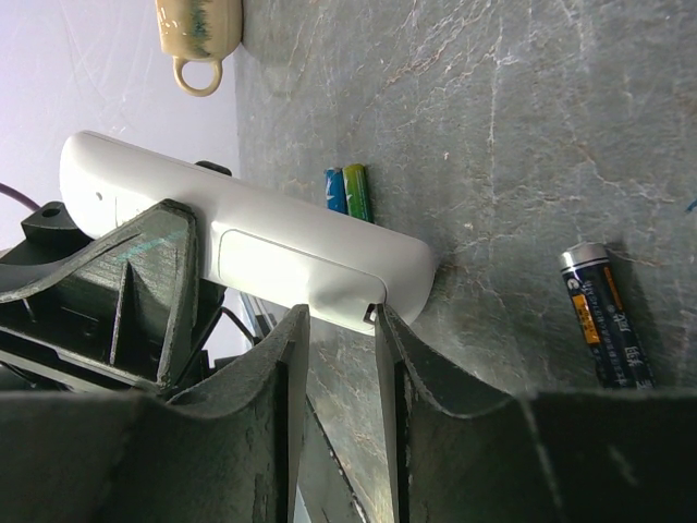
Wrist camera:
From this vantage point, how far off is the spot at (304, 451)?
about 385 millimeters
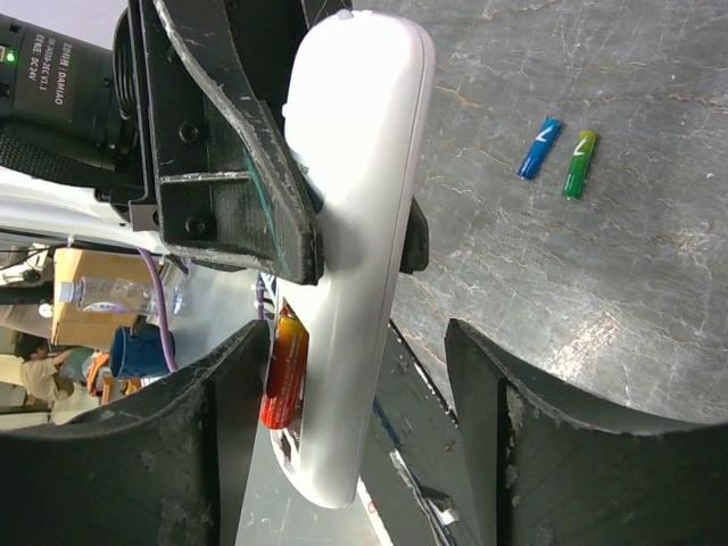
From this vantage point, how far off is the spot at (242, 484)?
about 117 millimeters
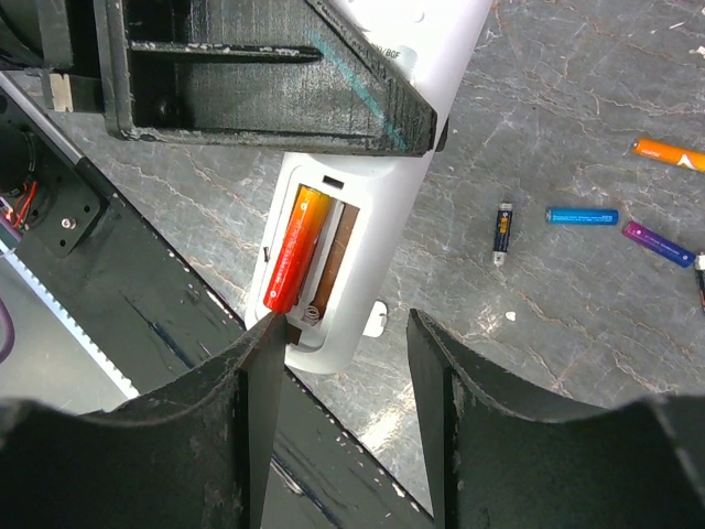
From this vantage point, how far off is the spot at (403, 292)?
about 319 millimeters
